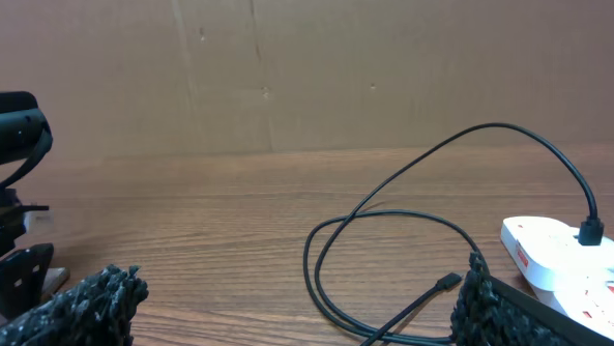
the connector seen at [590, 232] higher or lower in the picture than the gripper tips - Higher
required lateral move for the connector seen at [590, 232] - Right
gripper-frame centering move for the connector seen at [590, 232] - Right 23 centimeters; down 9 centimeters
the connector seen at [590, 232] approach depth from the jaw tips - 15 centimeters
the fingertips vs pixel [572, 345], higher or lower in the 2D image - Higher
